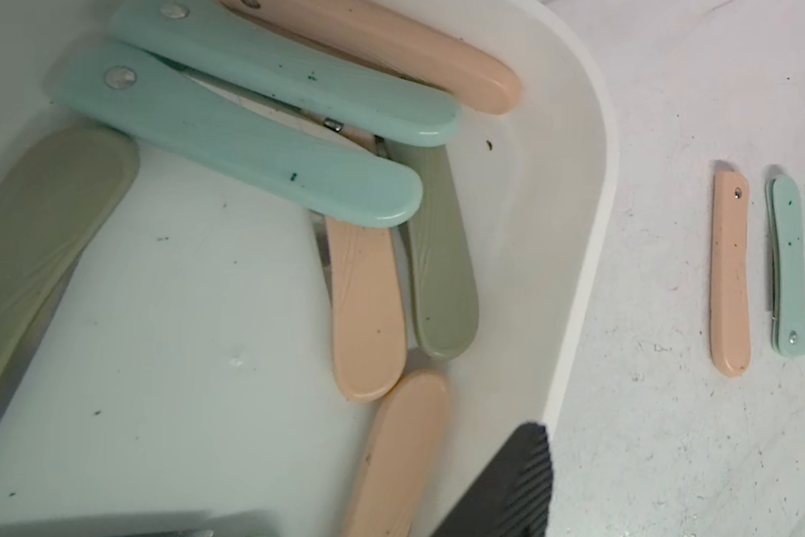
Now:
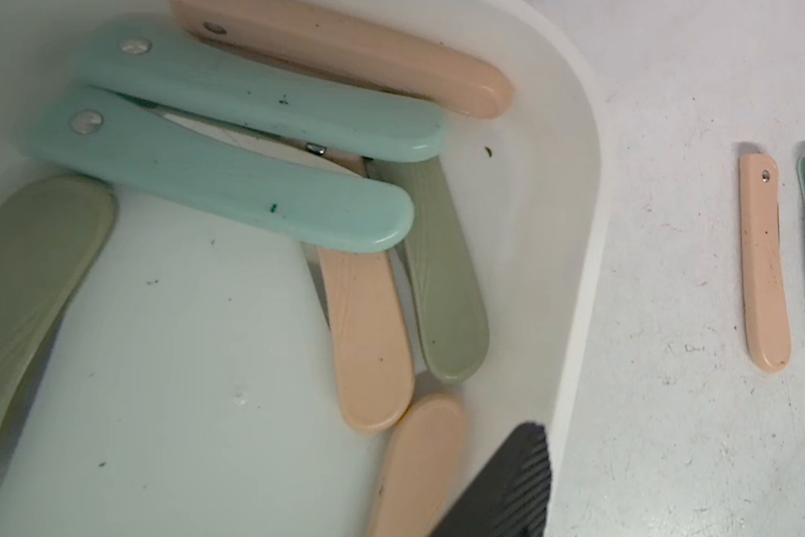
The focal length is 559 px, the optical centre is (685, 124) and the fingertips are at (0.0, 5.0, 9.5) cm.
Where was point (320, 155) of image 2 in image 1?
[336, 131]
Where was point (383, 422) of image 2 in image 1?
[374, 392]
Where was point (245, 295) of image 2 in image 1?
[251, 259]
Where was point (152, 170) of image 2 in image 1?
[179, 130]
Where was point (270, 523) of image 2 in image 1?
[254, 484]
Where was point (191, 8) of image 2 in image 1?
out of view
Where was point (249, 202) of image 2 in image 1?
[270, 169]
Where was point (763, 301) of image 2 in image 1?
[727, 309]
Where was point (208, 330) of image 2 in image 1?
[212, 289]
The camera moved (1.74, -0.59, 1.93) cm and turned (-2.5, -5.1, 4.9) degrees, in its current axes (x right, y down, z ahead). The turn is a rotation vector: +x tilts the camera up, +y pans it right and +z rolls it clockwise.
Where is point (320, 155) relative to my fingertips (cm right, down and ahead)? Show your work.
In image 1: (336, 131)
Lens distortion: small
Corrected for the turn = (336, 131) rotated by (2.5, 5.1, -4.9) degrees = (403, 133)
Shift in x = 403 − 320 = 83 px
Pixels from centre = 403 − 685 = -282 px
Depth = (focal length × move right − pixels from centre × move ahead) ÷ shift = (559 × 1.74 − (-282) × 1.93) ÷ 83 = (972.66 − (-544.26)) ÷ 83 = 1516.92 ÷ 83 = 18.3 cm
Right of the camera = (x − centre x) × depth ÷ focal length = (320 − 685) × 18.3 ÷ 559 = -11.9 cm
Down from the camera = (y − centre y) × depth ÷ focal length = (155 − 124) × 18.3 ÷ 559 = 1.0 cm
From the fingertips = (right, down, depth) − fingertips = (-11.9, 1.0, 18.3) − (0.0, 5.0, 9.5) = (-11.9, -4.0, 8.8) cm
Between the fingers? no
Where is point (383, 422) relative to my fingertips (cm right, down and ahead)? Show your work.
In image 1: (374, 392)
Lens distortion: small
Corrected for the turn = (374, 392) rotated by (2.5, 5.1, -4.9) degrees = (463, 374)
Shift in x = 463 − 383 = 80 px
Pixels from centre = 463 − 685 = -222 px
Depth = (focal length × move right − pixels from centre × move ahead) ÷ shift = (559 × 1.74 − (-222) × 1.93) ÷ 80 = (972.66 − (-428.46)) ÷ 80 = 1401.12 ÷ 80 = 17.5 cm
Right of the camera ≈ -9.5 cm
Down from the camera ≈ 8.7 cm
From the fingertips = (right, down, depth) − fingertips = (-9.5, 8.7, 17.5) − (0.0, 5.0, 9.5) = (-9.5, 3.7, 8.0) cm
Between the fingers? no
